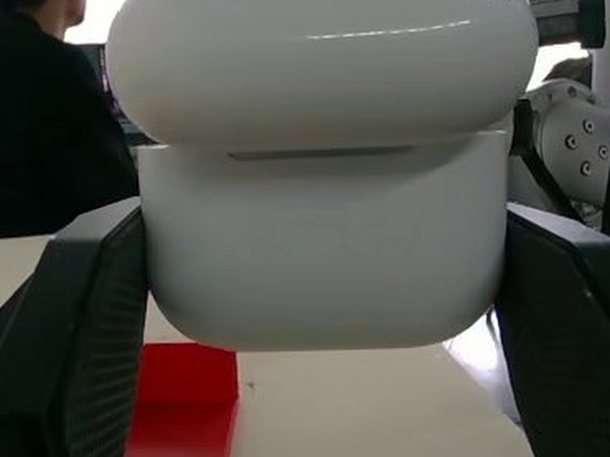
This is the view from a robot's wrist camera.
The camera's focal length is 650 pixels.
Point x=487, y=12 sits 7.2 cm from the camera.
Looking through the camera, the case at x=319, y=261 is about 8.6 cm away.
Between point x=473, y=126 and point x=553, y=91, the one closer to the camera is point x=473, y=126.
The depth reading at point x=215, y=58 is 7.1 cm.
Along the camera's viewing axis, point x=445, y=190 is 8.3 cm out.
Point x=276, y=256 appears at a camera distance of 8.6 cm.
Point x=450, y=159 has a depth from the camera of 8.2 cm.
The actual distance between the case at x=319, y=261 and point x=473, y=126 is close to 2.6 cm.
